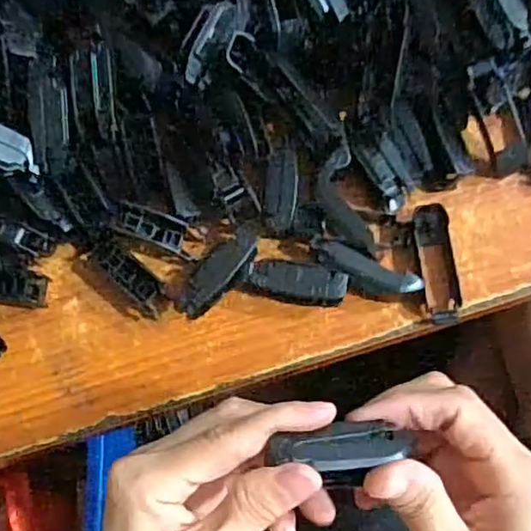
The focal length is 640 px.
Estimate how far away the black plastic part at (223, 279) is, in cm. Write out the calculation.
Edge pixels: (180, 311), (257, 234)
True size: about 5.4 cm
Size in the image = sqrt((257 - 180)^2 + (311 - 234)^2) = 109 px
Distance from the camera = focal length * true size / size in the image = 640 * 5.4 / 109 = 31.7 cm
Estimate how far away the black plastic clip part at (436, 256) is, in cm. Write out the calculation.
Edge pixels: (426, 205), (447, 324)
True size: about 5.8 cm
Size in the image = sqrt((447 - 426)^2 + (324 - 205)^2) = 121 px
Distance from the camera = focal length * true size / size in the image = 640 * 5.8 / 121 = 30.7 cm
